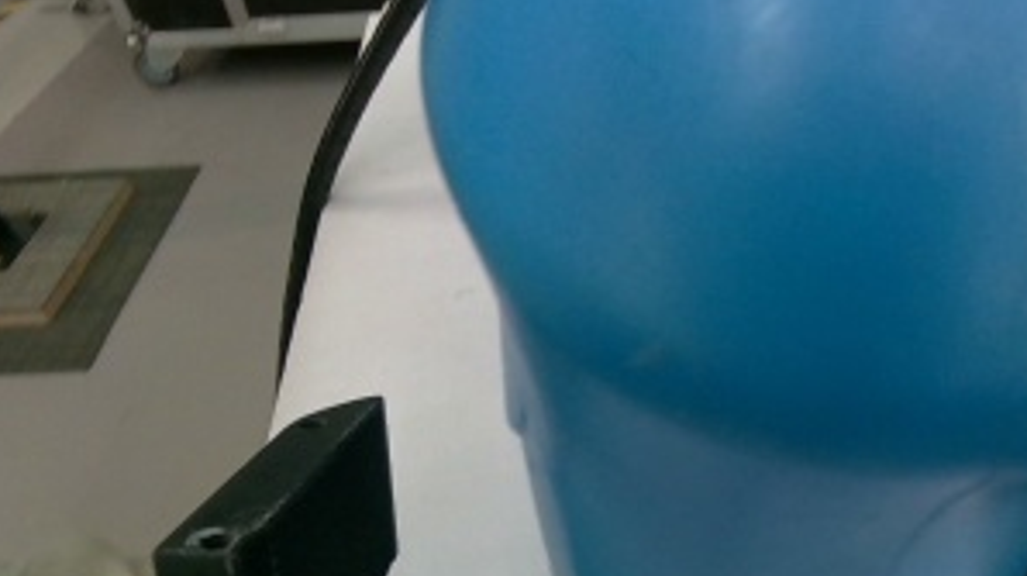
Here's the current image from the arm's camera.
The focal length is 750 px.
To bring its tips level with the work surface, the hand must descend nine centimetres.
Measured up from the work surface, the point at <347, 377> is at zero centimetres.
